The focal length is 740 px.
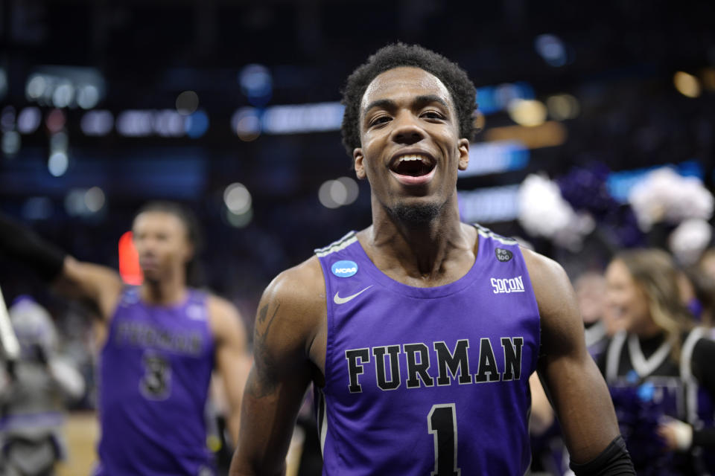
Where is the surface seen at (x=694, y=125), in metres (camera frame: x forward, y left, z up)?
(14.46, -6.59, 2.21)

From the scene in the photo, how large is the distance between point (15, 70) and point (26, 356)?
18816 mm

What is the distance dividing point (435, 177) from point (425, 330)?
40 centimetres

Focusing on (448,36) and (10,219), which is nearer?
(10,219)

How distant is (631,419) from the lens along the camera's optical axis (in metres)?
3.08

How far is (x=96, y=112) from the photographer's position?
80.2 feet

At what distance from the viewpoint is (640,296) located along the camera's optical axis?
351cm

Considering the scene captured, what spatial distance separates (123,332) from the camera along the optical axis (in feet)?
13.0

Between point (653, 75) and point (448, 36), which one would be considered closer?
point (653, 75)

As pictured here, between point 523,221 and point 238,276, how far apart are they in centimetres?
2089

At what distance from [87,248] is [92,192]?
238 cm

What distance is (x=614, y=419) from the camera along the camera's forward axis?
6.34ft

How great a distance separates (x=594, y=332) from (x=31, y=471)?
523cm

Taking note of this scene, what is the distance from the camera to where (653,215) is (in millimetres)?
4809

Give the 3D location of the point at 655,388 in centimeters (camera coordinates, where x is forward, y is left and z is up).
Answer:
(334, -135, -68)

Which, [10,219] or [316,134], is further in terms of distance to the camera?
[316,134]

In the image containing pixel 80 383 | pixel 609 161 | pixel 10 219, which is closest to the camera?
pixel 10 219

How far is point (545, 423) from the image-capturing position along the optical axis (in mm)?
3088

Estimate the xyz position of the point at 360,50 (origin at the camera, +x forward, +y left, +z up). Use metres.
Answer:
(25.72, -0.12, 6.51)

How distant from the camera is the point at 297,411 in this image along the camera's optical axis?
1.98 meters

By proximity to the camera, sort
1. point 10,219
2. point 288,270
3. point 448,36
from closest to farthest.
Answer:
point 288,270
point 10,219
point 448,36

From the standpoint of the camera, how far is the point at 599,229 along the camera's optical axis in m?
4.26

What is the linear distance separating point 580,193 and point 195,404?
2418 millimetres
